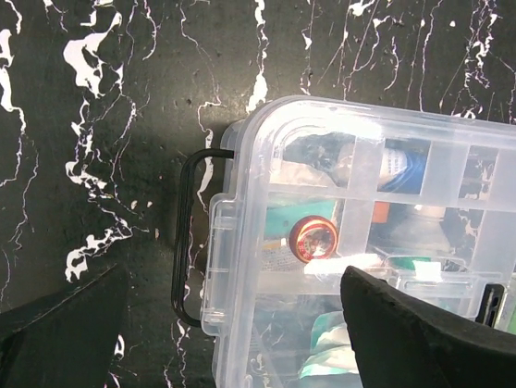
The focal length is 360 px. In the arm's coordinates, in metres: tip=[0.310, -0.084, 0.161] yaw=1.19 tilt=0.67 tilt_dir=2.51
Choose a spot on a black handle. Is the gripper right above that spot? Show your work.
Black handle: at (187, 173)
Where the gripper would land: (223, 251)
Offset right in the picture: about -0.011 m
Offset up in the picture: about 0.027 m
Picture right, in the arm's axes = (cos(yaw), sin(yaw)) = (cos(1.19), sin(1.19)) = (0.372, 0.928)
Picture up, in the arm's axes = (-sin(yaw), cos(yaw)) = (-0.928, 0.372)
Move = offset right * picture right + offset up * picture up = -0.011 * (0.372, 0.928) + 0.027 * (-0.928, 0.372) = (-0.029, 0.000) m
Goal = tip + move = (0.310, -0.084) + (-0.029, 0.000) = (0.281, -0.084) m
Length of the move = sqrt((-0.029)^2 + 0.000^2) = 0.029 m
Lined up (within 0.02 m)? 0.029 >= 0.02, so no
